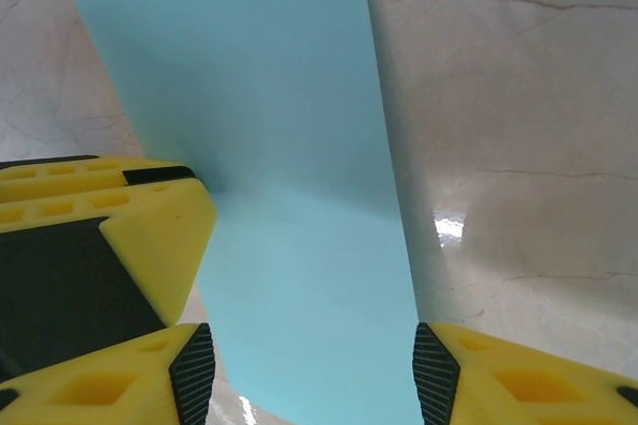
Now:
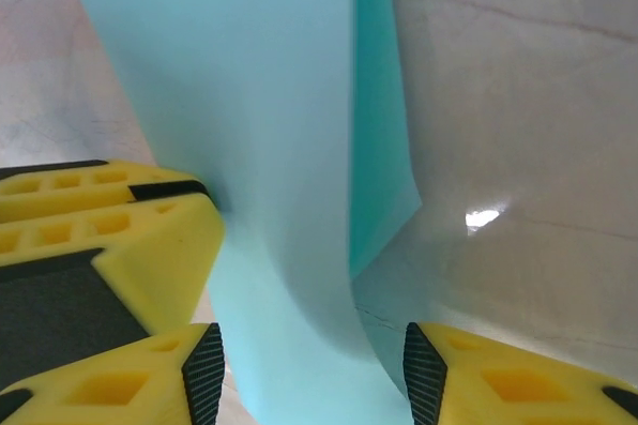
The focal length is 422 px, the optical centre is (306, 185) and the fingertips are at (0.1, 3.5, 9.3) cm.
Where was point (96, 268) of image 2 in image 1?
[103, 231]
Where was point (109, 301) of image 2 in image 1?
[114, 266]
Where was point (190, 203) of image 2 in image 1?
[183, 185]
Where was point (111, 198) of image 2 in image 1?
[108, 181]
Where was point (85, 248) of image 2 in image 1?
[90, 217]
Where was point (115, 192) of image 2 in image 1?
[110, 176]
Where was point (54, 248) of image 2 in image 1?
[59, 218]
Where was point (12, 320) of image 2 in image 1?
[18, 283]
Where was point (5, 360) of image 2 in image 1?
[11, 325]
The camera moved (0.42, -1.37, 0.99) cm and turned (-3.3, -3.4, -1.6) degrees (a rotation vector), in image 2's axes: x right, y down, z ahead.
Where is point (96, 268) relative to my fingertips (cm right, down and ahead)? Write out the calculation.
Match in image 1: (103, 231)
Lens distortion: small
Without the rotation = (103, 231) rotated by (3.3, 3.4, 1.6) degrees = (133, 200)
Shift in y = 200 − 268 = -68 px
Pixels from centre = 200 − 185 = 15 px
Depth = (focal length × move down − pixels from centre × move ahead) / shift = (422 × (-1.37) − 15 × 0.99) / (-68) = (-578.14 − 14.85) / (-68) = -592.99 / (-68) = 8.7 cm
Right of the camera = (x − centre x) × depth / focal length = (96 − 306) × 8.7 / 422 = -4.3 cm
Down from the camera = (y − centre y) × depth / focal length = (268 − 185) × 8.7 / 422 = 1.7 cm
Offset = (right, down, depth) − fingertips = (-4.3, 1.7, 8.7) − (0.1, 3.5, 9.3) = (-4.4, -1.8, -0.6) cm
Would the fingertips close on that exact spot? no
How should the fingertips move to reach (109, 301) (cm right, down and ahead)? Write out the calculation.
Match in image 1: (114, 266)
Lens distortion: small
Without the rotation = (114, 266) rotated by (3.3, 3.4, 1.6) degrees = (143, 235)
Shift in y = 235 − 301 = -66 px
Pixels from centre = 235 − 185 = 50 px
Depth = (focal length × move down − pixels from centre × move ahead) / shift = (422 × (-1.37) − 50 × 0.99) / (-66) = (-578.14 − 49.5) / (-66) = -627.64 / (-66) = 9.5 cm
Right of the camera = (x − centre x) × depth / focal length = (109 − 306) × 9.5 / 422 = -4.4 cm
Down from the camera = (y − centre y) × depth / focal length = (301 − 185) × 9.5 / 422 = 2.6 cm
Offset = (right, down, depth) − fingertips = (-4.4, 2.6, 9.5) − (0.1, 3.5, 9.3) = (-4.5, -0.9, 0.2) cm
Would the fingertips close on that exact spot? maybe
